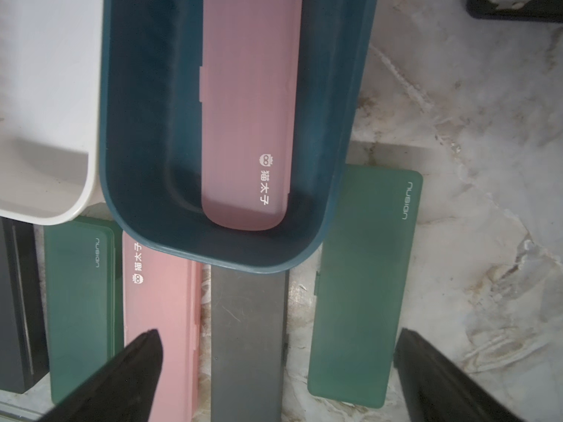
Operator: Is the pink case at pixel [249, 115] left or right of the gripper, and by how much? Roughly is fine. Spell it out.
Robot: Left twenty-five millimetres.
Operator: How far forward, along the gripper's axis, is the pink case at pixel [249, 115] from the tips of the jaws? Roughly is fine. Spell it out.
Robot: One hundred thirty-nine millimetres.
Operator: Looking at the wrist camera feed, what's the up/down separation between the pink case at pixel [249, 115] and the gripper's pointing line? Roughly is fine. Spell it out.
Robot: Up fifty-seven millimetres.
